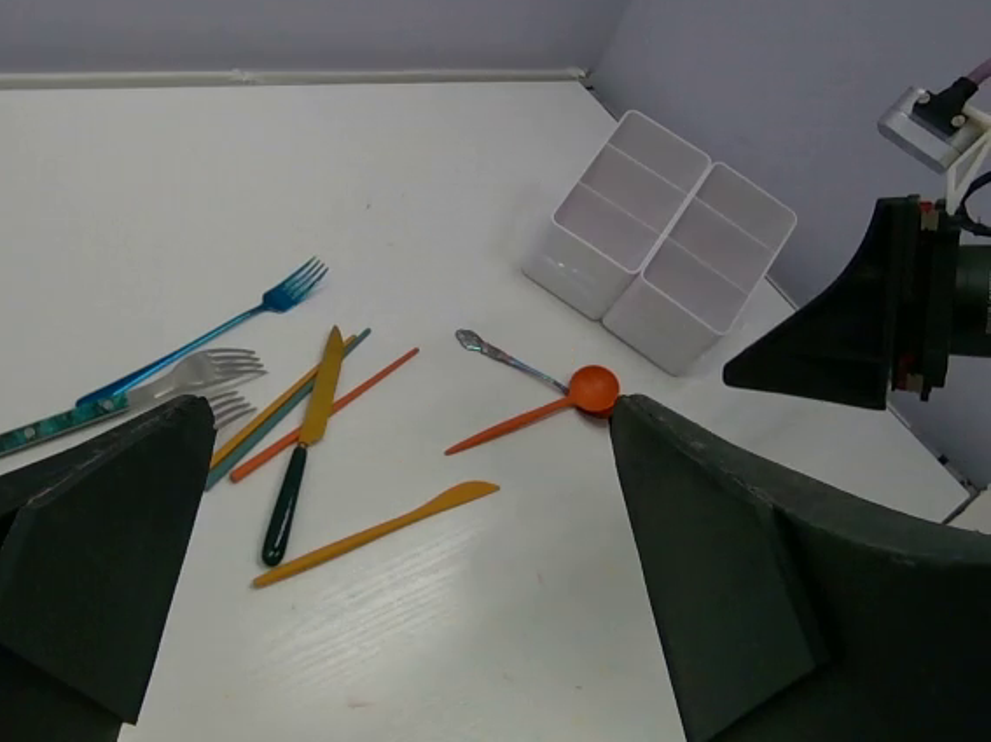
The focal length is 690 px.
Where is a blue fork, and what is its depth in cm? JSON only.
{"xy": [285, 295], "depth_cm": 54.2}
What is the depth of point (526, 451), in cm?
53.5
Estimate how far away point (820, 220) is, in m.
0.811
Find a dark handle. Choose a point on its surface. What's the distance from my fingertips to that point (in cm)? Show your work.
Where the fingertips would meet: at (409, 407), depth ≈ 14.9 cm
Dark handle: at (289, 489), depth ≈ 43.7 cm
Ahead = object depth - fingertip depth = 43.7 - 14.9 = 28.8 cm
Right of the fingertips ≈ -8.8 cm
Down from the fingertips ≈ 8.4 cm
Total distance = √(ahead² + right² + down²) = √(28.8² + (-8.8)² + 8.4²) = 31.3 cm
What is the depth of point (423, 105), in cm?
79.9
